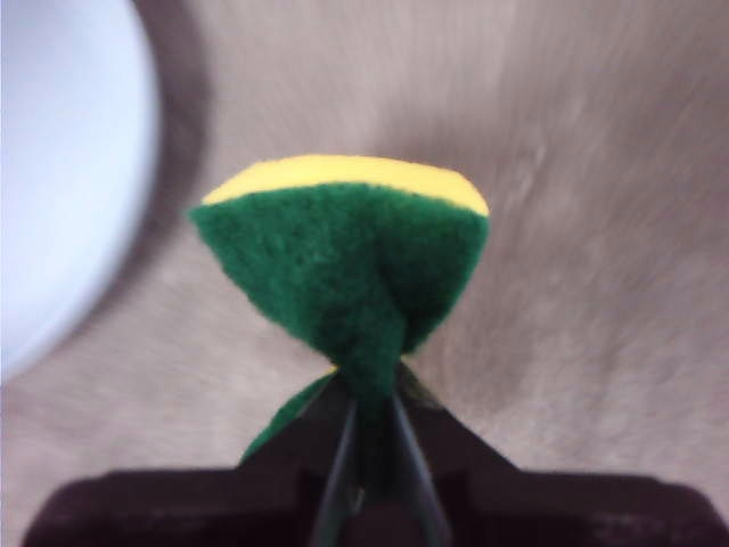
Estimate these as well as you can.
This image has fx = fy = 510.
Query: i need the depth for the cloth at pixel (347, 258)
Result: 10.8 cm
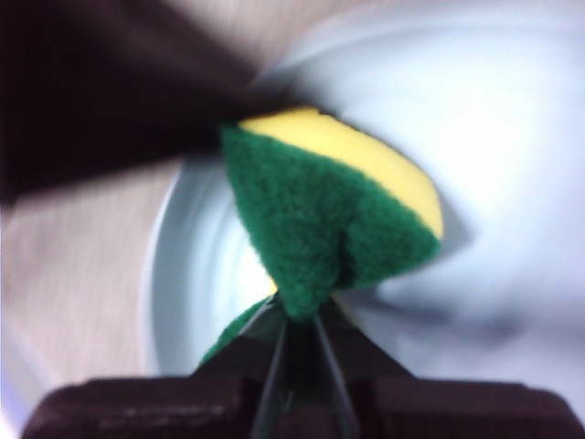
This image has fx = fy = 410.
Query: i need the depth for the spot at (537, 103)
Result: 16.3 cm
